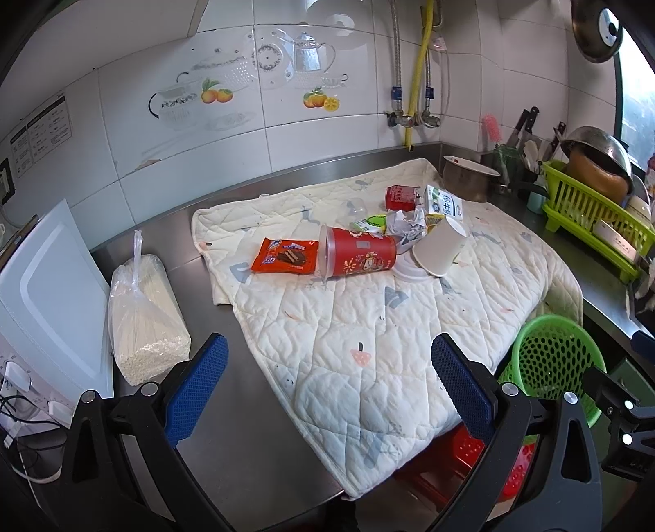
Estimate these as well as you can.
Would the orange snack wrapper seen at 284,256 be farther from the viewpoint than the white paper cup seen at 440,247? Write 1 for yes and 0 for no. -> 1
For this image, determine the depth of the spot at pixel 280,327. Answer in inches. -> Around 13.1 in.
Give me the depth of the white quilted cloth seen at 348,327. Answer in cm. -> Around 33.2 cm.
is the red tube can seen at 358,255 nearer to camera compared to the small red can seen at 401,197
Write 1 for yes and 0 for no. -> 1
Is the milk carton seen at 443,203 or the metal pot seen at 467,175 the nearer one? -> The milk carton.
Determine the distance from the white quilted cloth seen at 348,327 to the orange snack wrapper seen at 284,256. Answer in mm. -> Around 170 mm.
